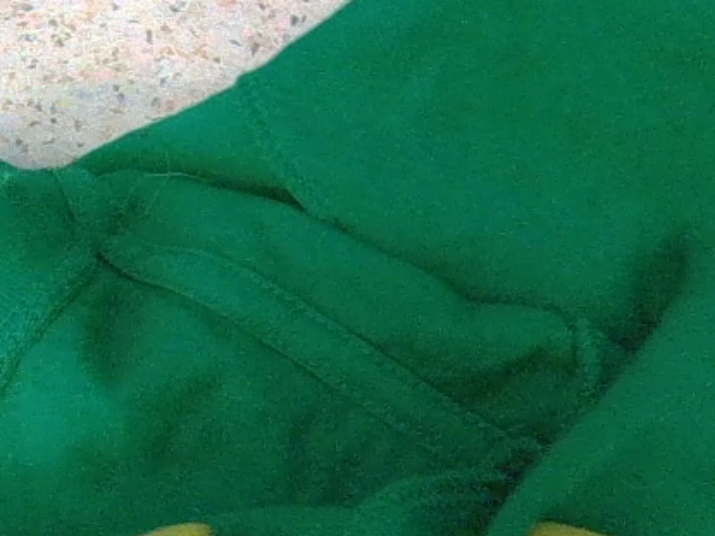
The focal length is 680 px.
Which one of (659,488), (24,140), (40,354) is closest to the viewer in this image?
(659,488)

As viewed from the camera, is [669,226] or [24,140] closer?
[669,226]

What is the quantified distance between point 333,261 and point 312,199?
0.014 metres

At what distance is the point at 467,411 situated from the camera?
0.119 m

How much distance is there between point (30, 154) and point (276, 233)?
0.092 meters

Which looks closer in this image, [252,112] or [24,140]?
[252,112]

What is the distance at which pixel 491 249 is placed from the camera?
5.23 inches

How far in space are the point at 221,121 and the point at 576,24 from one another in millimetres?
75

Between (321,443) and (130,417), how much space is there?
3.4 cm

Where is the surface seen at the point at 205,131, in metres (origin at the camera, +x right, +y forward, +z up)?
(-0.032, 0.142, 0.028)

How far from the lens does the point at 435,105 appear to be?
0.457ft

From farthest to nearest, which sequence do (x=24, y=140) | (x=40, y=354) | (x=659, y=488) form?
1. (x=24, y=140)
2. (x=40, y=354)
3. (x=659, y=488)

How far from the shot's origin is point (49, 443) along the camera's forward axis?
0.379 ft

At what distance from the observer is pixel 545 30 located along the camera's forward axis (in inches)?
5.45

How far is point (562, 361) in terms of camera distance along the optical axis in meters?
0.122

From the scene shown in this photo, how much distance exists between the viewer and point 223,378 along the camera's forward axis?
0.123 meters

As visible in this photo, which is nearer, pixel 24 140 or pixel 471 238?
pixel 471 238

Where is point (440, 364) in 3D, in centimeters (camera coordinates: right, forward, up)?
(1.5, 12.3, -1.8)

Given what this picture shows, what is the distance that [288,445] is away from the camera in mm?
120

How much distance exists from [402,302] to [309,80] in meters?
0.050

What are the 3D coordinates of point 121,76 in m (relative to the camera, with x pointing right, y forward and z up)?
(-0.062, 0.180, 0.050)

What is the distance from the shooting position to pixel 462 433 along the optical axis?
118 mm

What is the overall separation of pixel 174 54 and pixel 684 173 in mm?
126
